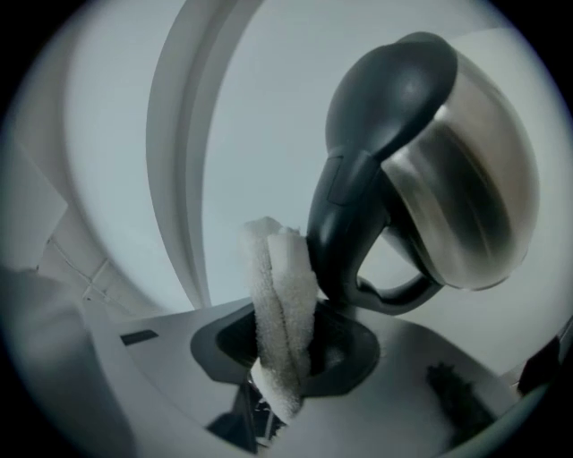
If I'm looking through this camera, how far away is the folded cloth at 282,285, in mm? Around 75 mm.
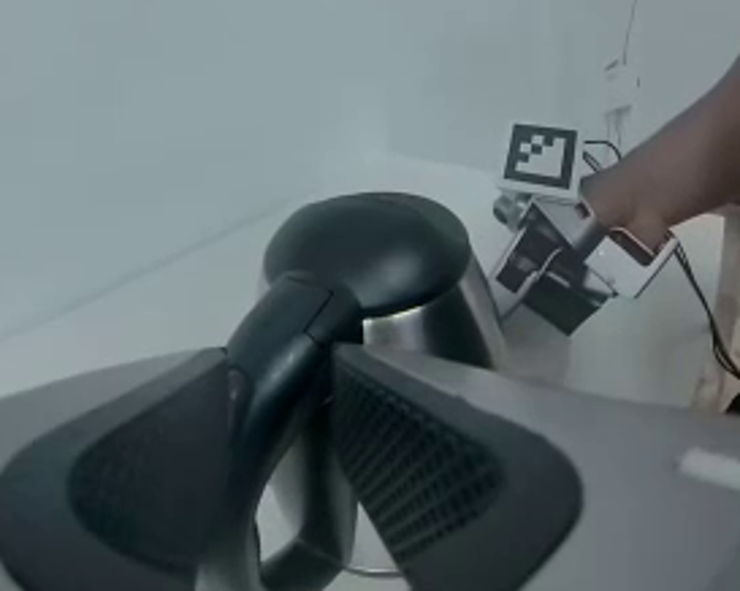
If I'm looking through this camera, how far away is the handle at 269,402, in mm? Around 133 mm.
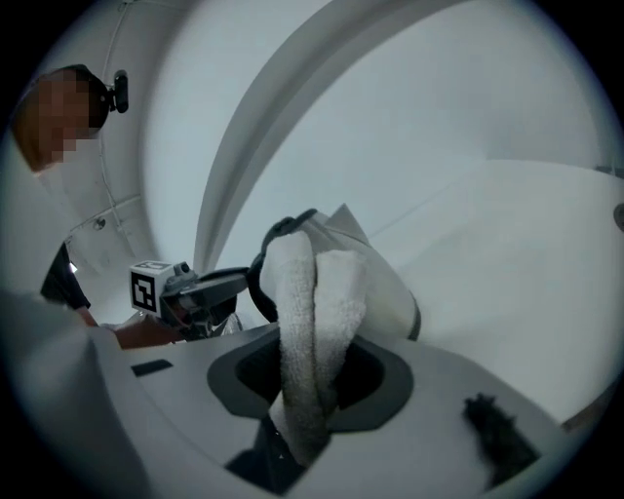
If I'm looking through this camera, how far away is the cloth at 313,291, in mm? Around 79 mm.
